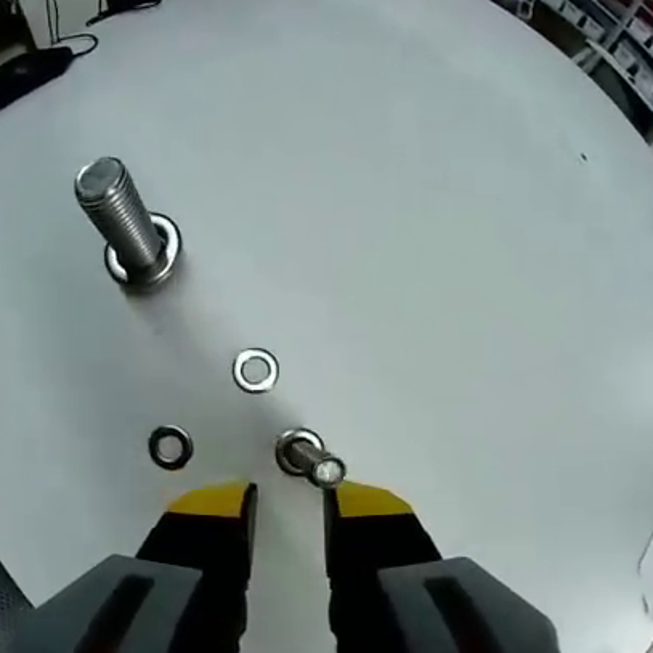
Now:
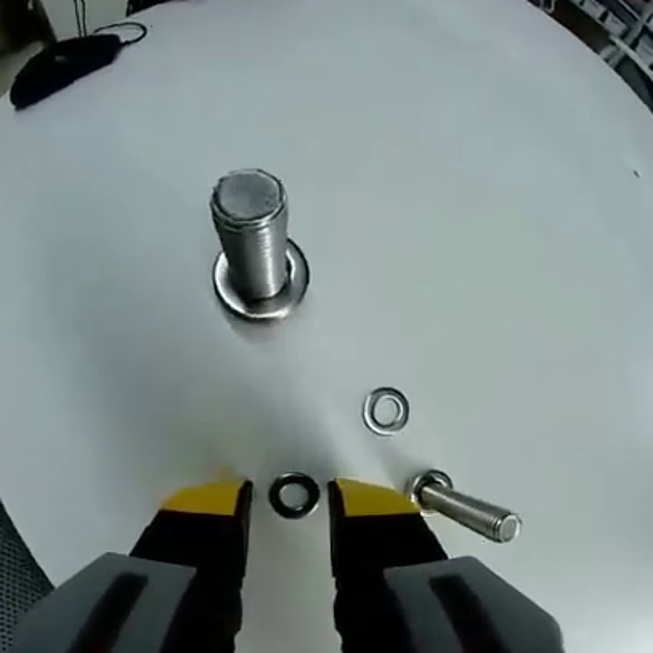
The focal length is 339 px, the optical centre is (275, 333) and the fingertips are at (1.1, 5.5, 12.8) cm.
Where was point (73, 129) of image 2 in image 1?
[27, 134]
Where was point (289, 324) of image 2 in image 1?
[170, 291]
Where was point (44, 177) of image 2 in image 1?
out of view
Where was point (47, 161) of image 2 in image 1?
[3, 163]
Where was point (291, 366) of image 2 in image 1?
[171, 328]
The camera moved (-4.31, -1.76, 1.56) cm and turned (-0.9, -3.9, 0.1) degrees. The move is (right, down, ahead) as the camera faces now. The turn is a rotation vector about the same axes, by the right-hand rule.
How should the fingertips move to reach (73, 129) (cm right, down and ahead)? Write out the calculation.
Match in image 1: (27, 134)
Lens distortion: too large to triangulate
Depth by eye ≈ 17.5 cm
Right of the camera ≈ -14.3 cm
Down from the camera ≈ -14.5 cm
From the fingertips = (right, down, depth) - fingertips = (-14.3, -14.5, 17.5) - (1.1, 5.5, 12.8) = (-15.4, -20.0, 4.7) cm
Between the fingers? no
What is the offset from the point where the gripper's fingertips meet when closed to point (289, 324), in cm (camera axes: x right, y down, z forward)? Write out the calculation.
Match in image 1: (170, 291)
Lens distortion: small
Without the rotation = (170, 291) rotated by (0.9, 3.9, -0.1) degrees = (195, 287)
Parallax in x = 195 - 289 = -94 px
Pixels from centre = 195 - 275 = -80 px
Depth = (focal length * move right - pixels from centre * move ahead) / parallax = (339 * (-4.31) - (-80) * 1.56) / (-94) = (-1461.09 - (-124.8)) / (-94) = -1336.29 / (-94) = 14.2 cm
Right of the camera = (x - centre x) * depth / focal length = (289 - 275) * 14.2 / 339 = 0.6 cm
Down from the camera = (y - centre y) * depth / focal length = (324 - 333) * 14.2 / 339 = -0.4 cm
From the fingertips = (right, down, depth) - fingertips = (0.6, -0.4, 14.2) - (1.1, 5.5, 12.8) = (-0.5, -5.9, 1.4) cm
Between the fingers? no
